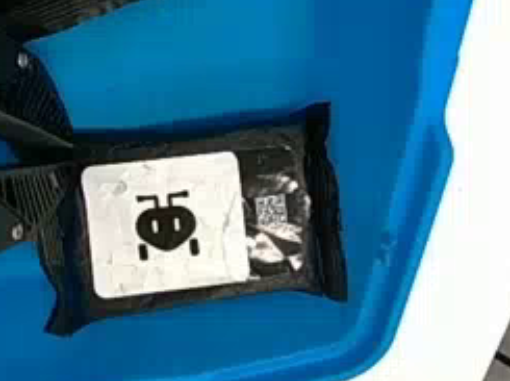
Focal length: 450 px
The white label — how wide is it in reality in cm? 6.3 cm
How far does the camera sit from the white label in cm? 18.9 cm
